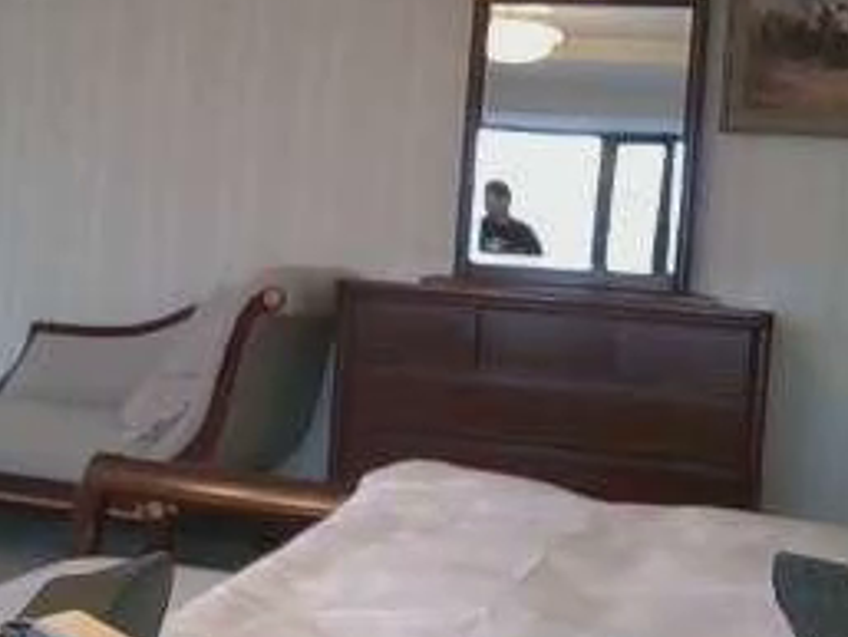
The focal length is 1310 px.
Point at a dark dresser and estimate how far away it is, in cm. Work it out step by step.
Position in the image: (598, 394)
Opposite edges: (338, 378), (762, 404)
Span in the image = √((762 − 338)² + (404 − 378)²) = 425 px
Actual span ≈ 111.1 cm
Distance from the camera = focal length × actual span / span in the image = 1310 × 111.1 / 425 = 342.4 cm
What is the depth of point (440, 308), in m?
3.46
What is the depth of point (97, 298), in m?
4.21
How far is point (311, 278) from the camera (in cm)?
344.0
